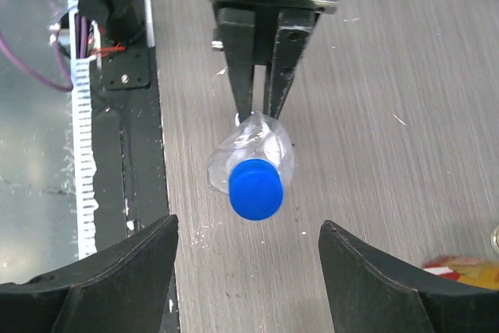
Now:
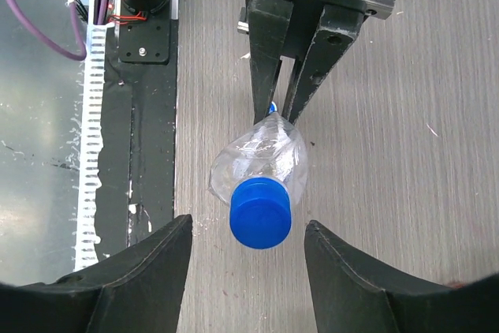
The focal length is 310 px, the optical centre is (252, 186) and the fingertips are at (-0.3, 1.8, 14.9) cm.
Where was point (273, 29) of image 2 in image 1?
[242, 36]
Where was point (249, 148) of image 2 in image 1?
[239, 142]
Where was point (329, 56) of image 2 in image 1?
[292, 52]
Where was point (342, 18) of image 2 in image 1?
[296, 17]
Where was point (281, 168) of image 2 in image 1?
[268, 150]
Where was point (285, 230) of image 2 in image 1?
[278, 200]
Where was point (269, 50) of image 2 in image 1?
[242, 56]
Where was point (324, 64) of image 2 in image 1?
[290, 60]
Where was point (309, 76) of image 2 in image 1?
[280, 73]
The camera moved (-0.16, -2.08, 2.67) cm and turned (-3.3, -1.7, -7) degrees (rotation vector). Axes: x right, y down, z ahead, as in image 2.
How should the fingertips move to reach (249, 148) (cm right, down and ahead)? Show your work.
Same point in image 1: (239, 142)
Lens distortion: small
With the camera's turn undone = (239, 142) rotated by (3.3, 1.7, 7) degrees = (255, 123)
Parallax in y = 123 - 148 = -25 px
Pixels from centre = 123 - 186 = -63 px
Depth = (focal length × move down - pixels from centre × move ahead) / parallax = (310 × (-2.08) - (-63) × 2.67) / (-25) = (-644.8 - (-168.21)) / (-25) = -476.59 / (-25) = 19.1 cm
Right of the camera = (x - centre x) × depth / focal length = (249 - 252) × 19.1 / 310 = -0.2 cm
Down from the camera = (y - centre y) × depth / focal length = (148 - 186) × 19.1 / 310 = -2.3 cm
From the fingertips = (right, down, depth) - fingertips = (-0.2, -2.3, 19.1) - (-0.3, 1.8, 14.9) = (0.1, -4.1, 4.2) cm
Between the fingers? no
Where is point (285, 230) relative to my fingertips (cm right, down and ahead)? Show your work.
Same point in image 1: (278, 200)
Lens distortion: small
With the camera's turn undone = (278, 200) rotated by (3.3, 1.7, 7) degrees = (286, 186)
Parallax in y = 186 - 230 = -44 px
Pixels from centre = 186 - 186 = 0 px
Depth = (focal length × move down - pixels from centre × move ahead) / parallax = (310 × (-2.08) - 0 × 2.67) / (-44) = (-644.8 - 0) / (-44) = -644.8 / (-44) = 14.7 cm
Right of the camera = (x - centre x) × depth / focal length = (285 - 252) × 14.7 / 310 = 1.6 cm
Down from the camera = (y - centre y) × depth / focal length = (230 - 186) × 14.7 / 310 = 2.1 cm
From the fingertips = (right, down, depth) - fingertips = (1.6, 2.1, 14.7) - (-0.3, 1.8, 14.9) = (1.9, 0.3, -0.2) cm
Between the fingers? yes
